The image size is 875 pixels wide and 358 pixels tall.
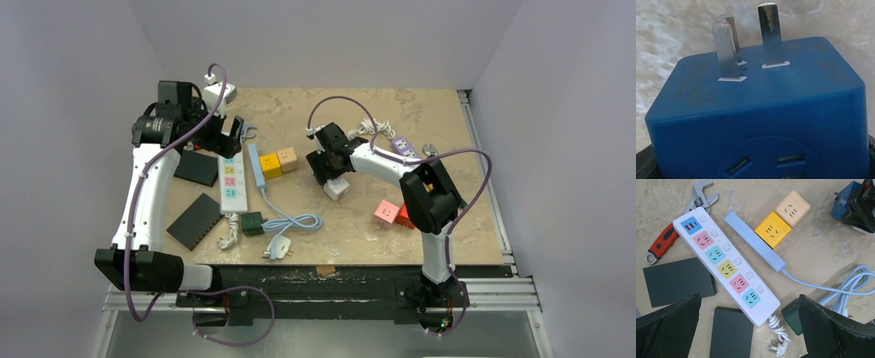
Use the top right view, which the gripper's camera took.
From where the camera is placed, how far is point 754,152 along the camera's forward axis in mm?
95

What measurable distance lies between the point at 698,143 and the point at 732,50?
32mm

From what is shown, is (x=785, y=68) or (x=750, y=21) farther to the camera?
(x=750, y=21)

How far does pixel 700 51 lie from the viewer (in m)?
0.165

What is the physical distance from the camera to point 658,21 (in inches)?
6.36

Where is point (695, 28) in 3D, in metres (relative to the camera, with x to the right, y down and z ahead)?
(-0.027, -0.028, 0.161)

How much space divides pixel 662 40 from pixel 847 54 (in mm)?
84

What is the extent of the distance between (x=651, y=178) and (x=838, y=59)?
6.5 centimetres

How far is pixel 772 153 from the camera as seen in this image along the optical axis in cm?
9.5

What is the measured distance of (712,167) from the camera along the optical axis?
0.316ft

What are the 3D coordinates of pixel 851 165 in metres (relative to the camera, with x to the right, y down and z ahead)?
(0.027, 0.021, 0.098)

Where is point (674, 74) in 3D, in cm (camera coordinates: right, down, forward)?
(-2.7, -0.5, 12.2)

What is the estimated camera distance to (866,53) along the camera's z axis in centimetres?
16.0

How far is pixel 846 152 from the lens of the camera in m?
0.096

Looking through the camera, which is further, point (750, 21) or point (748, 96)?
point (750, 21)

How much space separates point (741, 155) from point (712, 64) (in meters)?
0.043

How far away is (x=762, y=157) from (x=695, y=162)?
0.058 feet

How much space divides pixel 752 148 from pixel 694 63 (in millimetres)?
49

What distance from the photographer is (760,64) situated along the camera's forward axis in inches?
4.65

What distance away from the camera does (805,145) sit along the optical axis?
0.095 metres
